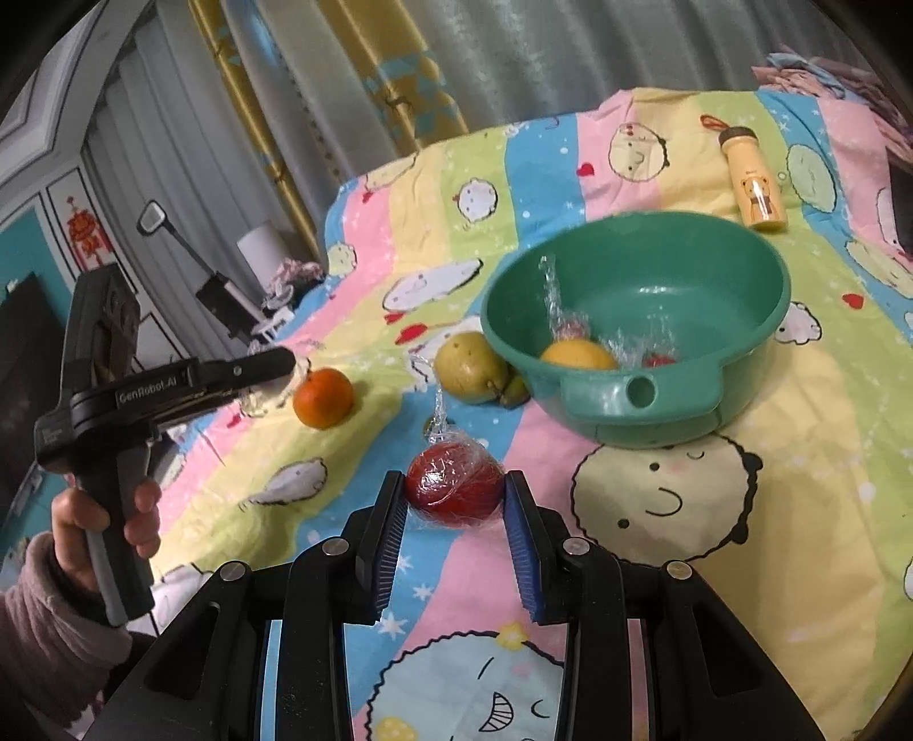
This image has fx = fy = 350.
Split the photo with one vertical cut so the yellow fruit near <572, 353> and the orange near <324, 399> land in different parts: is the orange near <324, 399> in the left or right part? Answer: Left
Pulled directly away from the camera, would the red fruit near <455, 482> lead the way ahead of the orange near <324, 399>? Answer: No
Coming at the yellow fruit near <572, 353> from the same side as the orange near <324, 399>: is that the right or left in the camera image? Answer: Left
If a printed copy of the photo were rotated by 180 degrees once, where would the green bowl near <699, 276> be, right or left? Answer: Left
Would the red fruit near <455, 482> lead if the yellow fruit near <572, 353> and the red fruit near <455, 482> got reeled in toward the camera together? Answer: Yes
